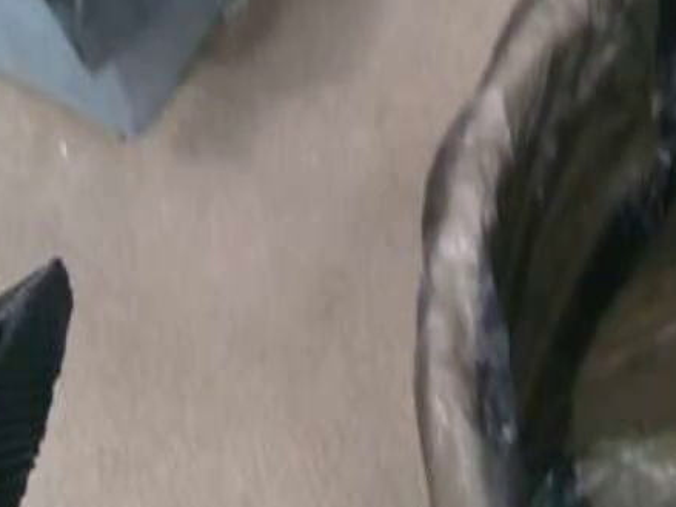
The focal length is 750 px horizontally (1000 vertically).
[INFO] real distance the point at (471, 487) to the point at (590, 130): 4 inches
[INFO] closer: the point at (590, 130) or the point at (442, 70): The point at (590, 130)
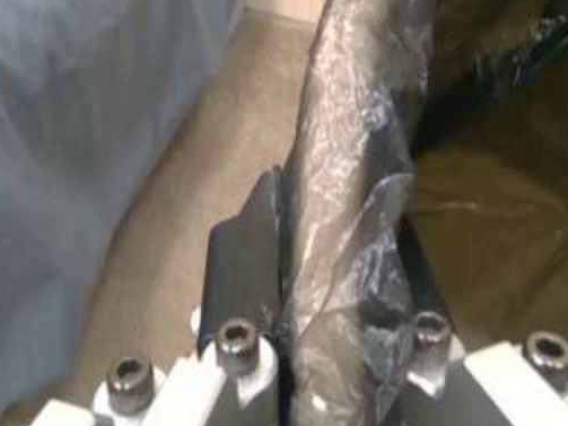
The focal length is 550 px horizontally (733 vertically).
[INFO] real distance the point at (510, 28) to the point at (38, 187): 13 inches
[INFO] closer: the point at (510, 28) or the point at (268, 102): The point at (510, 28)
